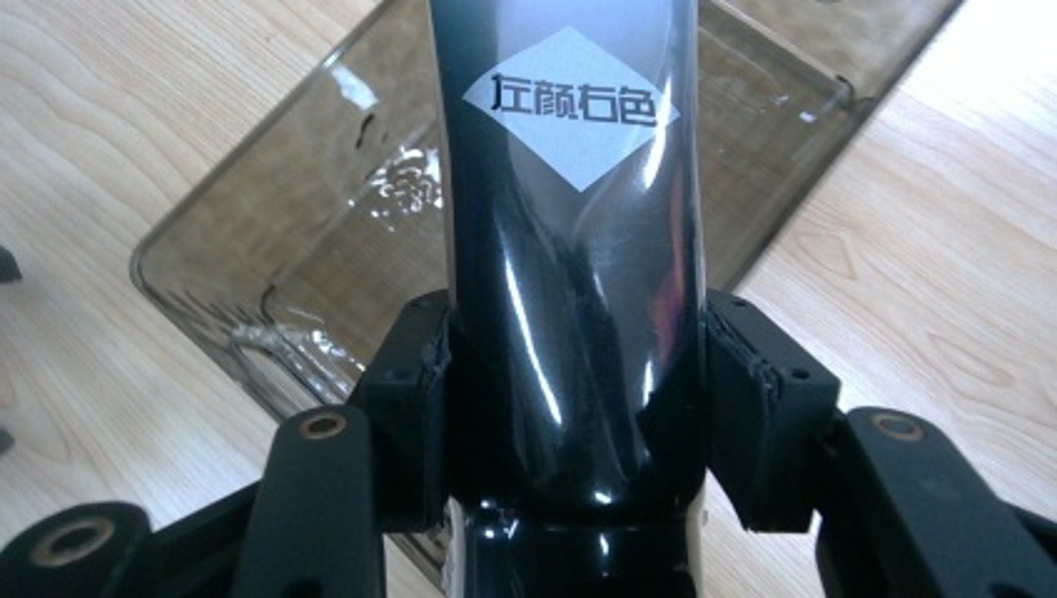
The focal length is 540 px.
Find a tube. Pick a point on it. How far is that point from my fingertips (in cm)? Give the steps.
Where the fingertips would meet: pixel (570, 330), depth ≈ 11.2 cm
Tube: pixel (569, 73), depth ≈ 7.7 cm
Ahead = object depth - fingertip depth = 7.7 - 11.2 = -3.5 cm
Right of the fingertips ≈ -0.3 cm
Down from the fingertips ≈ -3.9 cm
Total distance = √(ahead² + right² + down²) = √((-3.5)² + (-0.3)² + (-3.9)²) = 5.2 cm
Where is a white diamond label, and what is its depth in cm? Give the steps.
Pixel: (584, 110)
Edge pixels: (515, 56), (633, 151)
Size in pixels = √((633 - 515)² + (151 - 56)²) = 151 px
True size ≈ 2.2 cm
Depth = focal length · true size / size in pixels = 540 · 2.2 / 151 = 7.9 cm
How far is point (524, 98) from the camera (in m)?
0.077
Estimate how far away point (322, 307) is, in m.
0.246
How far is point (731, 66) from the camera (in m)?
0.256
